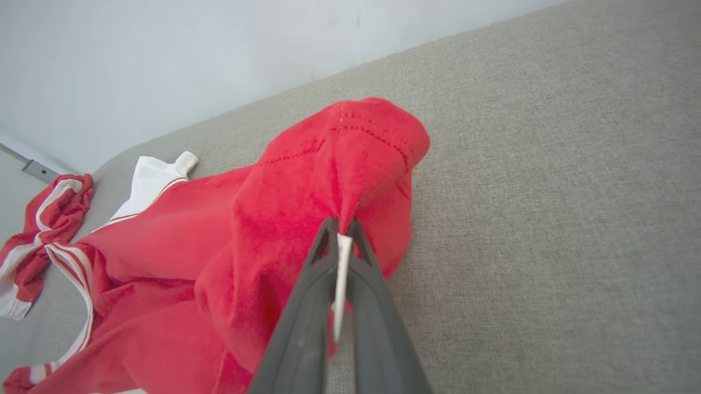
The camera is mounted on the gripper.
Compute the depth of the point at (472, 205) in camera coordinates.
16.3 centimetres

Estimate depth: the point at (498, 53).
23.4 centimetres

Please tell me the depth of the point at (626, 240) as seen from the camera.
12.5 centimetres

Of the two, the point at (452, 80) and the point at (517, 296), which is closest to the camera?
The point at (517, 296)

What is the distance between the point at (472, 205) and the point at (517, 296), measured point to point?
5.5 centimetres

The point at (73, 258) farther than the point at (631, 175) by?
9.2 centimetres

